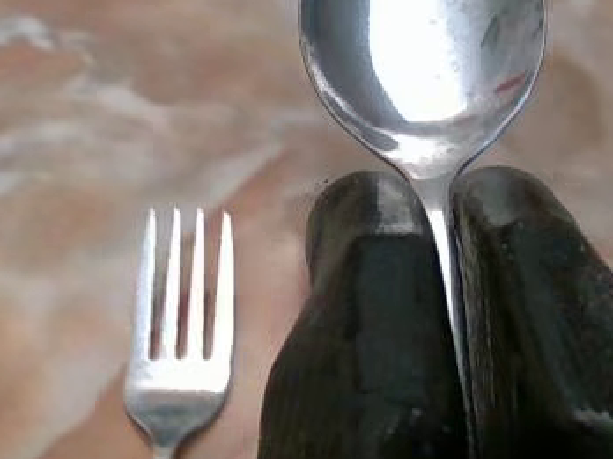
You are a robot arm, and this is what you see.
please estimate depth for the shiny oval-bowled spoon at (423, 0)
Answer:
roughly 11.5 cm
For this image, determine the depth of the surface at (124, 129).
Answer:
roughly 21.9 cm
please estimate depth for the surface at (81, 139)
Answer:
roughly 21.5 cm
